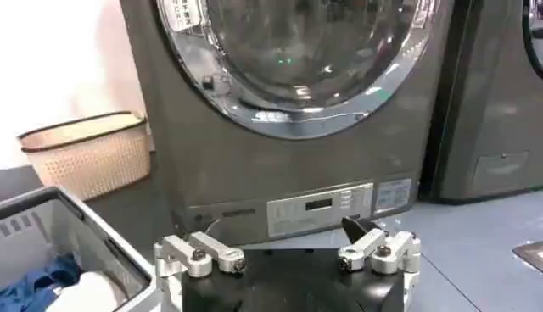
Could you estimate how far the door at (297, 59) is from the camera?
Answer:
581 mm
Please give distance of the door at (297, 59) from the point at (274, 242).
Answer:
447 mm
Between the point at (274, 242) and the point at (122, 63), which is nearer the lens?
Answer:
the point at (274, 242)
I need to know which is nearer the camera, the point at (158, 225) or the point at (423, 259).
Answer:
the point at (423, 259)
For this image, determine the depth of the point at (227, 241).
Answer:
696 mm
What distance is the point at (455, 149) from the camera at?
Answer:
754 mm
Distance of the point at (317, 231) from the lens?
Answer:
742 mm
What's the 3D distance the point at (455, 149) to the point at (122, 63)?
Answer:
1343 mm
